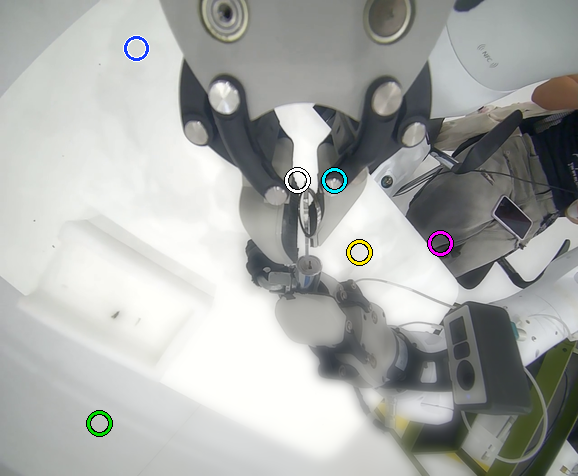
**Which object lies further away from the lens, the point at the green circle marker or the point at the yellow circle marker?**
the point at the green circle marker

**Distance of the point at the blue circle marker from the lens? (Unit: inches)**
13.0 inches

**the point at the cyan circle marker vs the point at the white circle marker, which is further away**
the point at the white circle marker

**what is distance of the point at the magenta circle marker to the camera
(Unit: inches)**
24.9 inches

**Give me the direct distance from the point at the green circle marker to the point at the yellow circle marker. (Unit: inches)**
57.2 inches

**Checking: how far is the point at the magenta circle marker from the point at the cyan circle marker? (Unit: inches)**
27.1 inches

